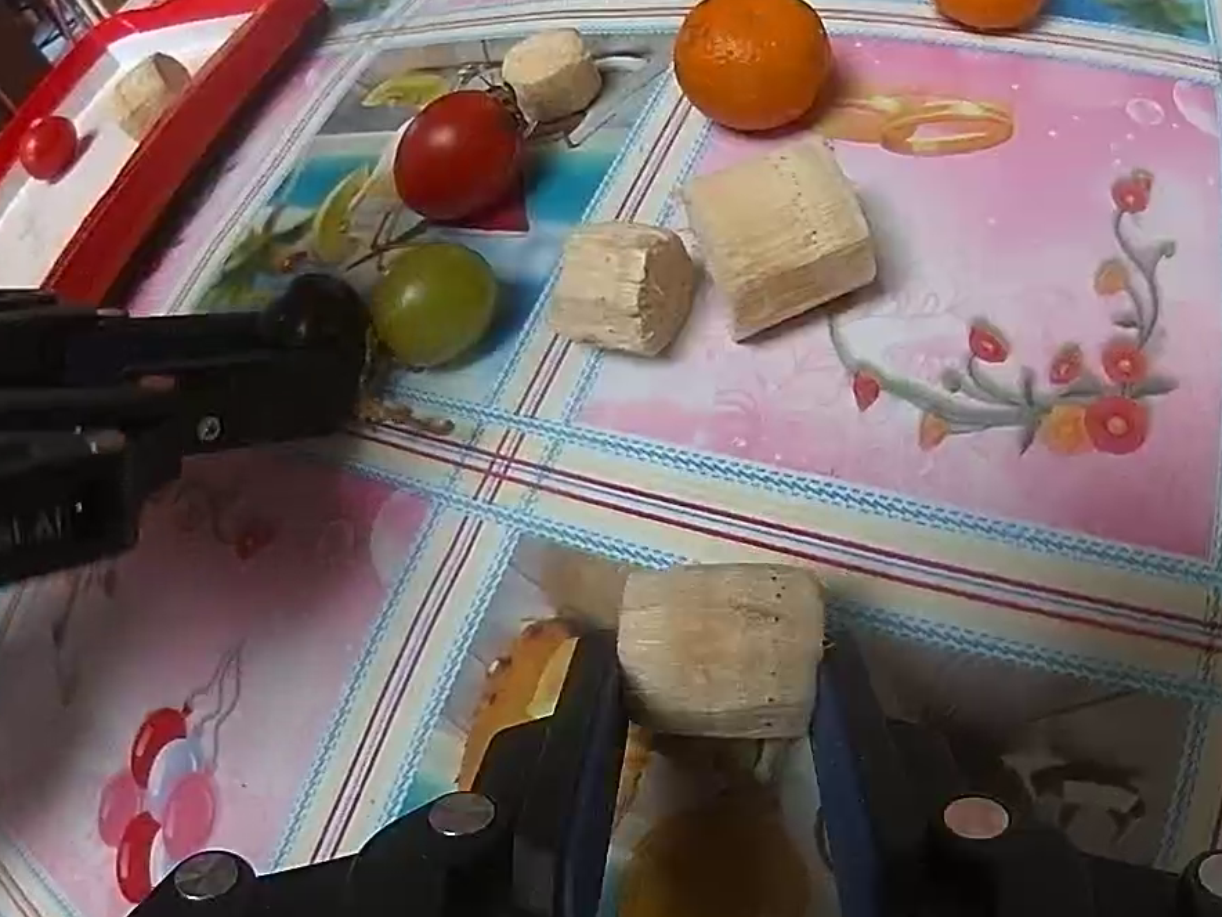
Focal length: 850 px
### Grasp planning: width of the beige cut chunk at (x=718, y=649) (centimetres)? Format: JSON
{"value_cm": 2.7}

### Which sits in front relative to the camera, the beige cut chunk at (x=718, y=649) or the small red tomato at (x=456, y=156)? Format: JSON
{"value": "beige cut chunk"}

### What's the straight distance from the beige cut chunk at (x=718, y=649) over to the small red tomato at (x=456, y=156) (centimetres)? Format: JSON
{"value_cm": 13.2}

